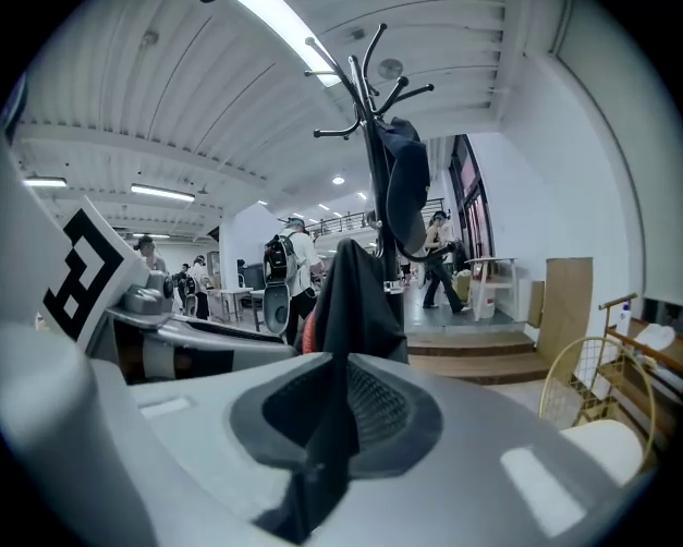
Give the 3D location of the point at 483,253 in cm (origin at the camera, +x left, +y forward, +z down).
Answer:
(-357.5, 339.7, -50.5)

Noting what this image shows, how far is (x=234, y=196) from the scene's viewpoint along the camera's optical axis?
3.10m

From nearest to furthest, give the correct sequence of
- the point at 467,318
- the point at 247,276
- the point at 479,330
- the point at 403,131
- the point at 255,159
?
the point at 403,131 → the point at 479,330 → the point at 467,318 → the point at 255,159 → the point at 247,276

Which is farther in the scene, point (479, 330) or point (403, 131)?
point (479, 330)

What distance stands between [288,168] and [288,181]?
328mm

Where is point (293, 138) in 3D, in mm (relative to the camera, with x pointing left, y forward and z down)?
(668, 1872, -1880)

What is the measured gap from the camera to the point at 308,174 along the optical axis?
8.882 ft

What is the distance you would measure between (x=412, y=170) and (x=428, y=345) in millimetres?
1768

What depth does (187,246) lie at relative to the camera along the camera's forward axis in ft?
12.86

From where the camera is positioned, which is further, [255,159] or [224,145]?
[255,159]

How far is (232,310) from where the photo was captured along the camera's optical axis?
11.570ft

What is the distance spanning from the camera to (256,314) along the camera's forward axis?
295.6cm

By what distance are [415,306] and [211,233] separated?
553.4 centimetres

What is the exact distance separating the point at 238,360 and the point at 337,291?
4.90 inches

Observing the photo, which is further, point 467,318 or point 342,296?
point 467,318

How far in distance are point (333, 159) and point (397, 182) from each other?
272.0 centimetres

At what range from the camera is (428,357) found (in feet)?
4.71

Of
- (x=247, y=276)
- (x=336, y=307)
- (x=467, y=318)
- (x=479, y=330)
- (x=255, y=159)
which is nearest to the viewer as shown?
(x=336, y=307)

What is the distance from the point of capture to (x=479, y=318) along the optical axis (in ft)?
5.46

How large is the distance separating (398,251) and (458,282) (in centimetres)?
294.1

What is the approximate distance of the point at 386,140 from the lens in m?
0.25

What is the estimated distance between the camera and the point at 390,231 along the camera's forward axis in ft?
0.97

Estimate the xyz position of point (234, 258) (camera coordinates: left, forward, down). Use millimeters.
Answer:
(2657, 3676, -365)
